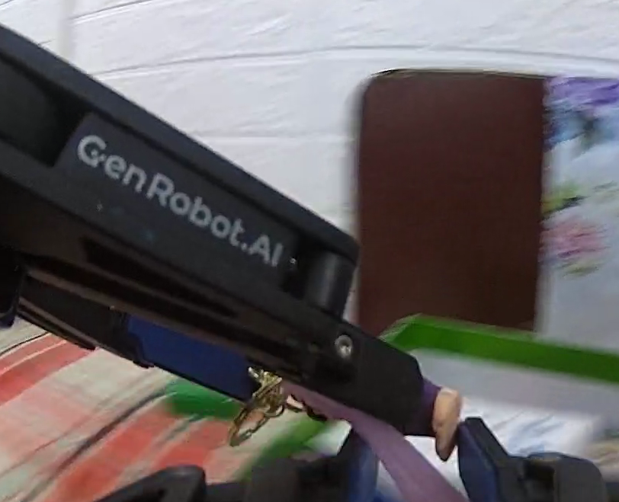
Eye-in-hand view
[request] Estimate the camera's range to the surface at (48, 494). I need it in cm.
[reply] The surface at (48, 494) sits 29.6 cm from the camera.
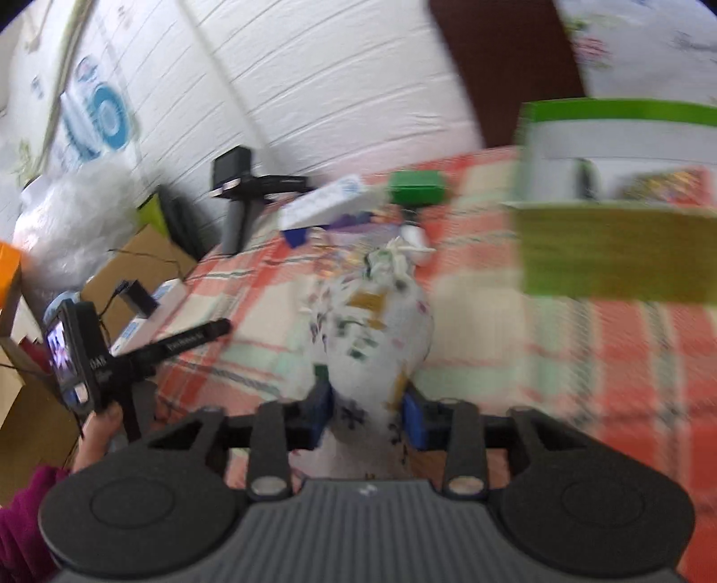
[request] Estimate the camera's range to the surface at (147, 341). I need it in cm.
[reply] The surface at (147, 341) sits 42.1 cm from the camera.
